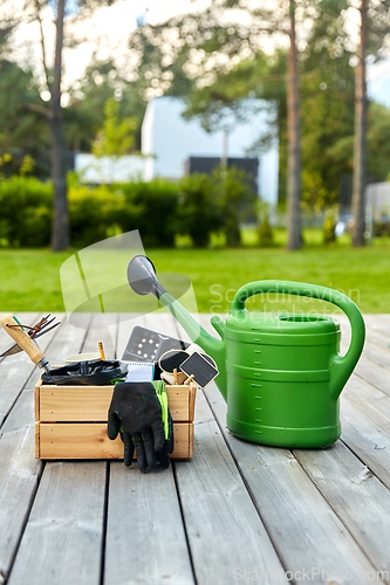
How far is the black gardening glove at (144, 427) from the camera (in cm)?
172.4
